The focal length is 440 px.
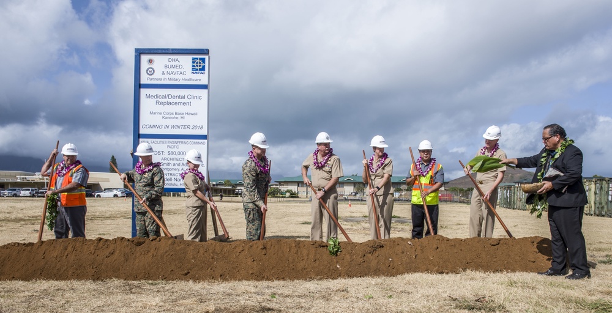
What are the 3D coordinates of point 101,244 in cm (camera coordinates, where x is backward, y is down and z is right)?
(-597, 119, -277)

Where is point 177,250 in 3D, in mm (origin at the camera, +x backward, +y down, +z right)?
(-5879, 1249, -1705)

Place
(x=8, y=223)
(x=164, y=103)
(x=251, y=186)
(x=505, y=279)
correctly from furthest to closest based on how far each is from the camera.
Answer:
(x=8, y=223)
(x=164, y=103)
(x=251, y=186)
(x=505, y=279)

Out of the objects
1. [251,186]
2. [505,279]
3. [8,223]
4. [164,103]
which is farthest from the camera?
[8,223]

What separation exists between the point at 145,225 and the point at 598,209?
845 inches

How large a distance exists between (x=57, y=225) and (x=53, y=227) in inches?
7.7

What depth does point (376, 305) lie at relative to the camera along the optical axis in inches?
165

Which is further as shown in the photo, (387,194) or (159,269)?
(387,194)

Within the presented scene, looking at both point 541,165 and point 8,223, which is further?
point 8,223

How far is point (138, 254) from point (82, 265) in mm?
693

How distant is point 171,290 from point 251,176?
2188 millimetres

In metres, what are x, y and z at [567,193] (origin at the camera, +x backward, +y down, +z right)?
(-5.46, 0.46, 3.22)

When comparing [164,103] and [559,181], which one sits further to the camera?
[164,103]

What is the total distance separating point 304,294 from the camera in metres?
4.76

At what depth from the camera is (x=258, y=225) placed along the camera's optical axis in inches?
268

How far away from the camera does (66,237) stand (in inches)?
291

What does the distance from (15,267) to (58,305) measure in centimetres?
202

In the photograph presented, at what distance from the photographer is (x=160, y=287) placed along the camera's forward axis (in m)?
5.13

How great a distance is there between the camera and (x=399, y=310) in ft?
13.1

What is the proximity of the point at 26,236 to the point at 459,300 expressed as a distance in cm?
1017

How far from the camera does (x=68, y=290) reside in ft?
16.1

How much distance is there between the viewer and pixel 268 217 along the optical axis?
18.5 m

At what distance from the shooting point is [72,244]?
5.95 m
